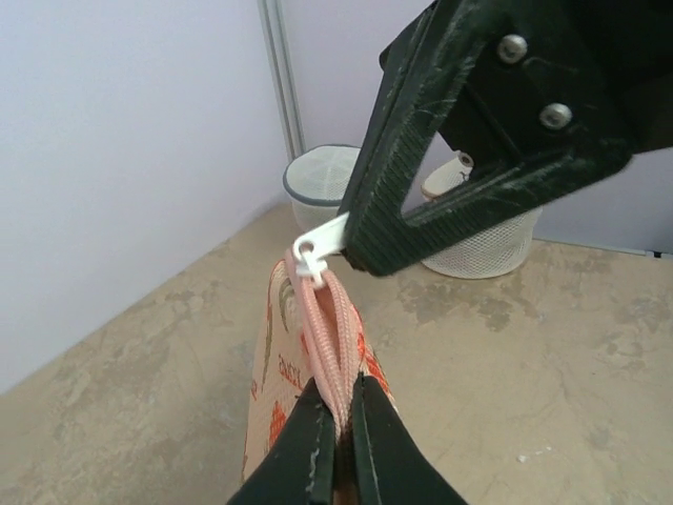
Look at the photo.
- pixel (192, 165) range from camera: 67.7 centimetres
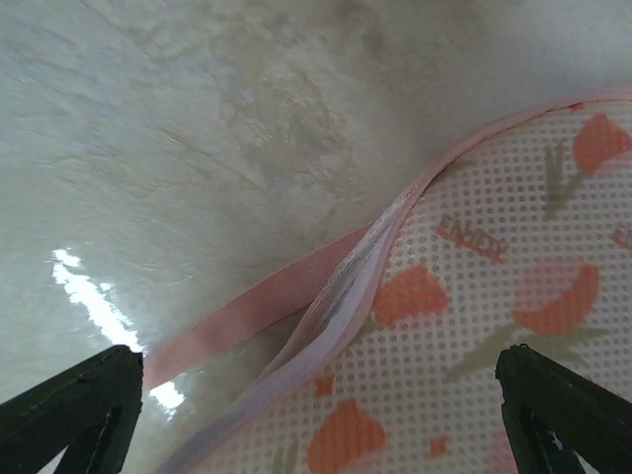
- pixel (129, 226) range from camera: 15.3 centimetres
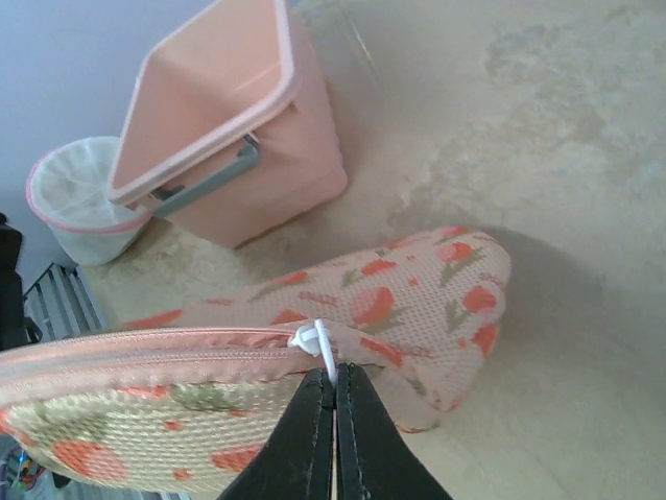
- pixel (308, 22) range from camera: 67.9 centimetres
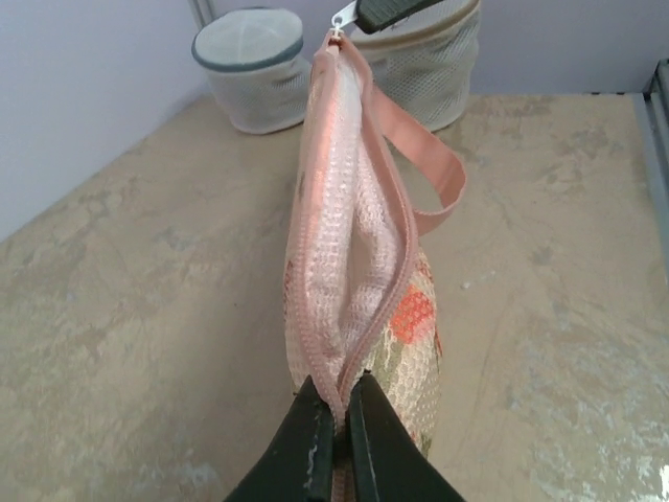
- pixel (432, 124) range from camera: 52.3 centimetres
